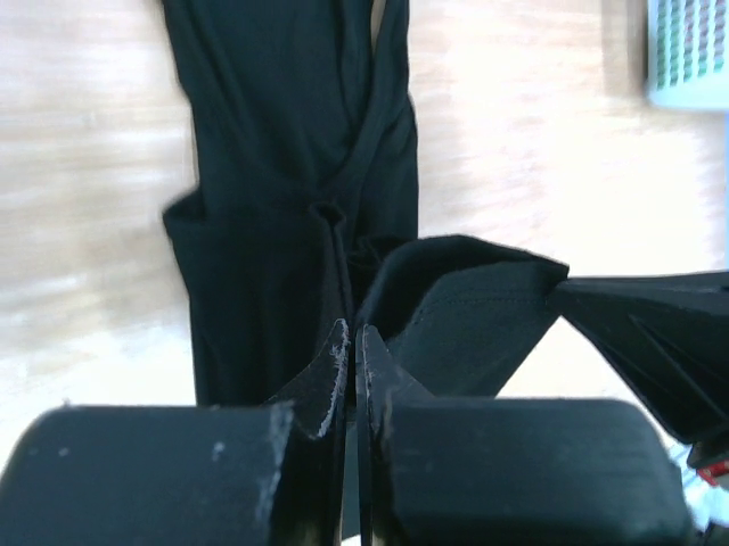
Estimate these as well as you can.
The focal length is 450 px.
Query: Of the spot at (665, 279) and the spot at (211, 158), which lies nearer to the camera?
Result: spot at (665, 279)
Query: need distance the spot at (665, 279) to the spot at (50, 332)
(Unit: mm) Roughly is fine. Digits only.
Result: 290
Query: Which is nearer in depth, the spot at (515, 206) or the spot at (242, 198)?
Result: spot at (242, 198)
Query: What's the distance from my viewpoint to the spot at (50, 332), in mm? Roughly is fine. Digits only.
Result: 227
